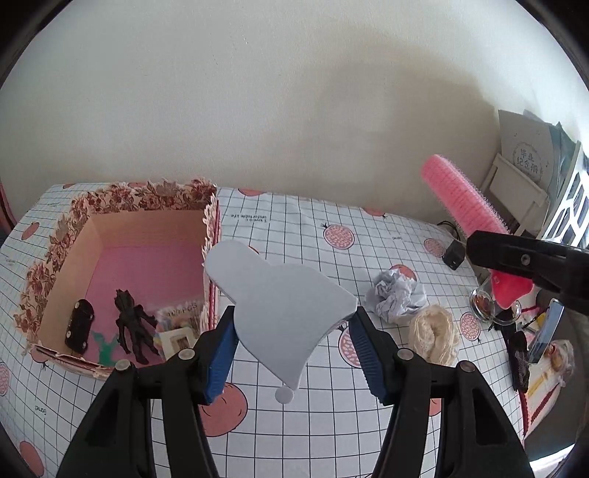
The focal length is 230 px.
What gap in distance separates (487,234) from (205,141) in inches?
21.11

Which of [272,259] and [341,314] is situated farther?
[272,259]

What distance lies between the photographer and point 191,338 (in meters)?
0.193

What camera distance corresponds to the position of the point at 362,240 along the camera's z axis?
0.434m

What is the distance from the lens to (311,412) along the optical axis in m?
0.208

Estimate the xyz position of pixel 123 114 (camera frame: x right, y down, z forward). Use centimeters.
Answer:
(-42.2, -34.6, 36.2)

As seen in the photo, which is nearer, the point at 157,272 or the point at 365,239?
the point at 157,272

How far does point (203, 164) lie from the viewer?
49.0 cm

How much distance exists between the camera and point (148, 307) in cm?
25.0

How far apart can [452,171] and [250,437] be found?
293 mm

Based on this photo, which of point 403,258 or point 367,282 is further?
point 403,258

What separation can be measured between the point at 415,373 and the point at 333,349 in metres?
0.222

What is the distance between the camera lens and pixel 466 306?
36.0 centimetres

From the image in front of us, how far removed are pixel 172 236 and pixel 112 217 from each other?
0.108 meters

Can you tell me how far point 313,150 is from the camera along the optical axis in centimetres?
48.1

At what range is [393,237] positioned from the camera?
467 mm

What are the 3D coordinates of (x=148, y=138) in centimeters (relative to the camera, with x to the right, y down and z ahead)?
(-35.8, -28.3, 42.4)

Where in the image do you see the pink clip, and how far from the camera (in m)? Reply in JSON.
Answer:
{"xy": [460, 195], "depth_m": 0.103}

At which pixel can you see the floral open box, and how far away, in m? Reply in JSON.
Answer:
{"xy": [122, 206], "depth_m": 0.258}
